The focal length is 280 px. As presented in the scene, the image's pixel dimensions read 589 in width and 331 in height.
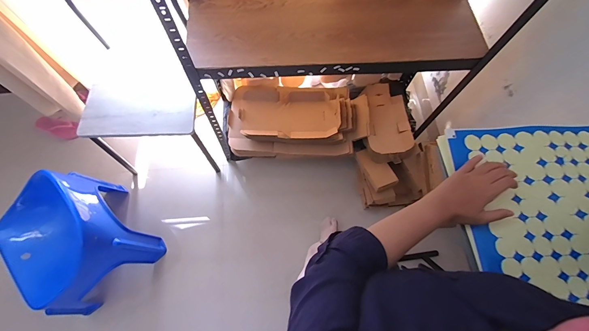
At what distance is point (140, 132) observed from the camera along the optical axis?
104.4 centimetres

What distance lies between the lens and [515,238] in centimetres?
44.6

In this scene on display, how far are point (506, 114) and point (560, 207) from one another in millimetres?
775

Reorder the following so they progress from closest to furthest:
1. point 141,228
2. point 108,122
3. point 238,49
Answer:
1. point 238,49
2. point 108,122
3. point 141,228

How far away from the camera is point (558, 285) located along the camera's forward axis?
1.378 feet

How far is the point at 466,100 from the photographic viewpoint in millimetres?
1182

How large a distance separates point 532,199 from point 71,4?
138.3 centimetres

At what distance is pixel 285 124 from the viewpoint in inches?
50.99

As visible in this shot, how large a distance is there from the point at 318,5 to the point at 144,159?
1122mm

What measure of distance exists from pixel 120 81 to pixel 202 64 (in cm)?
51.2

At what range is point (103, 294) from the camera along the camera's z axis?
49.13 inches

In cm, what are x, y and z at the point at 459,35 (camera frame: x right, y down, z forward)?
(53.0, -41.9, 91.1)

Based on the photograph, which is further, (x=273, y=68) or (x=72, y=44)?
(x=72, y=44)

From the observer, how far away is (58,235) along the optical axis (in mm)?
1059

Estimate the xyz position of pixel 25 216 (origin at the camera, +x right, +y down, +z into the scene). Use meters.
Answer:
(-0.988, 0.188, 1.044)

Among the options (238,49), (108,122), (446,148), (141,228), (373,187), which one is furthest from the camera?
(141,228)

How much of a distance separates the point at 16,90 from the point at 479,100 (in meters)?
1.91

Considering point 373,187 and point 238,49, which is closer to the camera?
point 238,49

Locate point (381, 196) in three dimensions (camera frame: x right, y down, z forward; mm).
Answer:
(385, 137, 1254)

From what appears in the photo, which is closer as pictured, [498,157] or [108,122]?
[498,157]

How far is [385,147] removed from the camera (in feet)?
4.25

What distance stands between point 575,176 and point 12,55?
1628mm

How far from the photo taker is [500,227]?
17.73 inches
